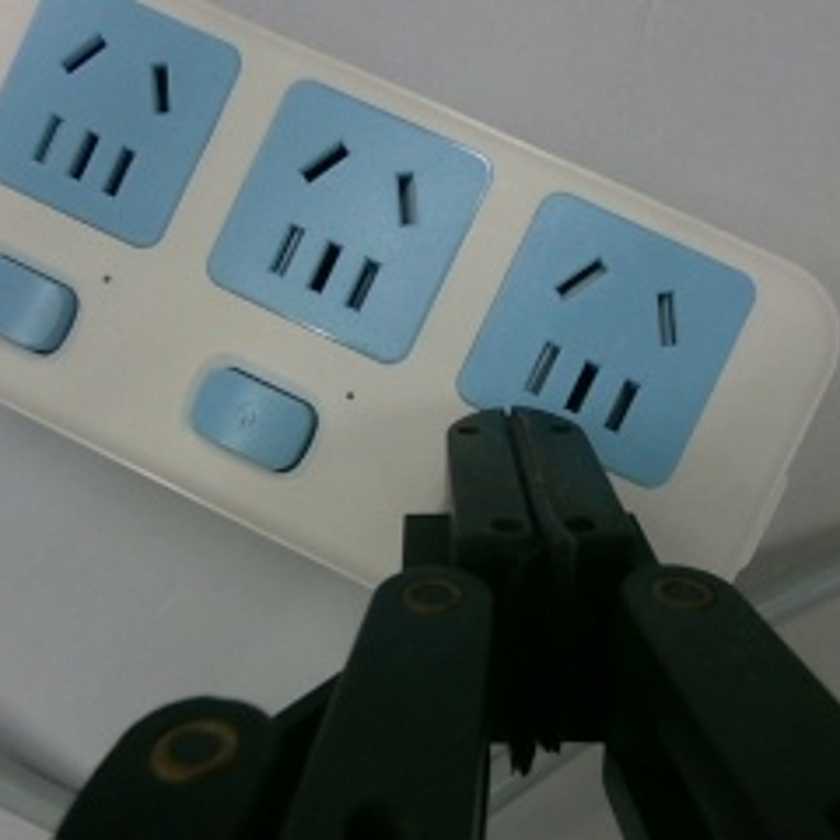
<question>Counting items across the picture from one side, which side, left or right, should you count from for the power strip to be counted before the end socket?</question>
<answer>left</answer>
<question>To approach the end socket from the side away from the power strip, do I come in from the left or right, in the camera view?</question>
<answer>right</answer>
